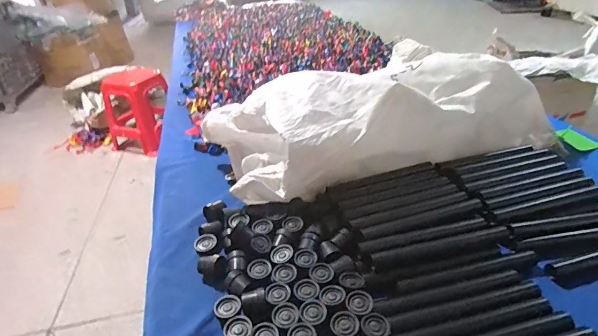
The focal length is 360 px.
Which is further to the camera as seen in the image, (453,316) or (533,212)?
(533,212)

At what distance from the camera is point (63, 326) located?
1.381m

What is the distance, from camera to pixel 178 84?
1.355 metres

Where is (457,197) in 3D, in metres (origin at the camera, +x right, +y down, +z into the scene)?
(0.282, 0.053, 0.641)

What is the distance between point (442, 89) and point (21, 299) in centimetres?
176.8

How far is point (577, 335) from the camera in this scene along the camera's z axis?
44.2 cm

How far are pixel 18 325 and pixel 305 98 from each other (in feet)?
4.898

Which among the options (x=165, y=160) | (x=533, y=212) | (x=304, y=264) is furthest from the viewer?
(x=165, y=160)

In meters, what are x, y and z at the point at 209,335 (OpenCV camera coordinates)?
(-0.118, 0.221, 0.477)

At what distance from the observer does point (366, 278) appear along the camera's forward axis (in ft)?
1.704

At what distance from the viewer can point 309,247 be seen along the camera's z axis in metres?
0.579

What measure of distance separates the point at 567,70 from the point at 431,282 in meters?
1.349

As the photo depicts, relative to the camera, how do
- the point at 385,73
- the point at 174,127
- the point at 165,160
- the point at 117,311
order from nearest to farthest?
the point at 385,73 < the point at 165,160 < the point at 174,127 < the point at 117,311

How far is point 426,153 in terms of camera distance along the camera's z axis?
0.739 metres

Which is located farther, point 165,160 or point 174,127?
point 174,127

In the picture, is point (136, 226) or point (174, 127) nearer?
point (174, 127)

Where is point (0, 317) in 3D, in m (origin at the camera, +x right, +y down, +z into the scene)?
(-1.164, 0.580, 1.402)

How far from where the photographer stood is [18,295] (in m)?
1.516

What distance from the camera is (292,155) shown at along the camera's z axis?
596 millimetres

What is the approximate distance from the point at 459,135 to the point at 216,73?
0.965 meters

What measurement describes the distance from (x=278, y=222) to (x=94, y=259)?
4.658ft

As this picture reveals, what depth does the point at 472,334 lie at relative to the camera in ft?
1.481

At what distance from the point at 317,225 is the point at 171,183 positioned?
1.179 feet
